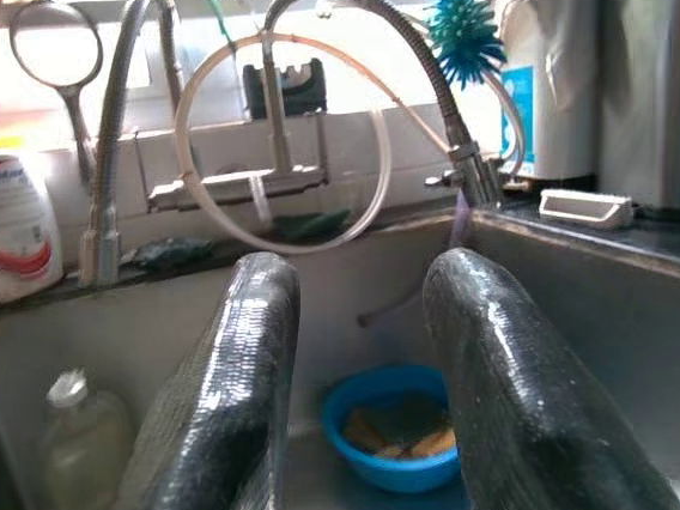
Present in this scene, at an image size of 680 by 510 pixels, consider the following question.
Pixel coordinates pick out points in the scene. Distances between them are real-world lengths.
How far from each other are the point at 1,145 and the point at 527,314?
0.530 metres

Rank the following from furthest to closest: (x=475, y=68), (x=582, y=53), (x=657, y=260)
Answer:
(x=582, y=53)
(x=475, y=68)
(x=657, y=260)

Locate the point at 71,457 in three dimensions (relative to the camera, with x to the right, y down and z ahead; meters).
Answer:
(-0.228, 0.172, 0.402)

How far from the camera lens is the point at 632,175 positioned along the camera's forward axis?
0.456m

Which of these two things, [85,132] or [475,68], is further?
[85,132]

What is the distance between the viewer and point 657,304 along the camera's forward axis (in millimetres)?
361

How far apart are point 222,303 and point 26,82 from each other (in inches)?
20.34

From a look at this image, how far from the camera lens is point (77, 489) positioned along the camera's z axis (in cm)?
40.9

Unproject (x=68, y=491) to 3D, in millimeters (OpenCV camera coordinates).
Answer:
(-233, 203, 406)

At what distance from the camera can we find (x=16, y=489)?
445mm

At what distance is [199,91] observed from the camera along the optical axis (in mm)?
508

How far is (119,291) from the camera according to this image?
458 mm

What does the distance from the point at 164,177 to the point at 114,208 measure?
17.2 centimetres

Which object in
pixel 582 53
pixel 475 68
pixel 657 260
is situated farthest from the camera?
pixel 582 53

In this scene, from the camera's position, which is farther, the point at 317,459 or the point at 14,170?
the point at 317,459

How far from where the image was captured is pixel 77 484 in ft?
1.341

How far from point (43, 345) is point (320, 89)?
1.279 ft

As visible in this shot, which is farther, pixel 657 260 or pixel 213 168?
pixel 213 168

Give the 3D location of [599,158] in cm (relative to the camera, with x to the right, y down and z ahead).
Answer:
(26.6, -9.9, 49.5)

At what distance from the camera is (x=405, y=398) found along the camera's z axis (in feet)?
1.840

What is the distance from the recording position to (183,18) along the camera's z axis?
473mm

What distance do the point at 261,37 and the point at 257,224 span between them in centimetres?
18.5

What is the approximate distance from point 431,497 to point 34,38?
58.2cm
